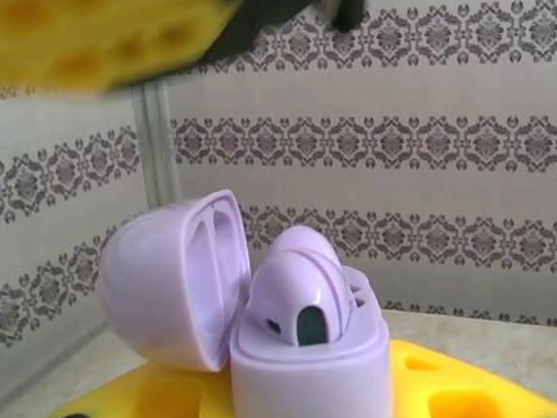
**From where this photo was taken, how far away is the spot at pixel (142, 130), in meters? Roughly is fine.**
It's roughly 0.78m from the lens.

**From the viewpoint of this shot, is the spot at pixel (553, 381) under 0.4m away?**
Nope

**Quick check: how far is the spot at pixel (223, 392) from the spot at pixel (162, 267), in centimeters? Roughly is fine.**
Looks like 2cm.

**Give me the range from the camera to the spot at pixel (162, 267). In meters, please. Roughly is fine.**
Depth: 0.07m.

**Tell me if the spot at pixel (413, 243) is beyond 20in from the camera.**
Yep

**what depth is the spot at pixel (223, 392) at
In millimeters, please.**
Somewhere near 71mm.

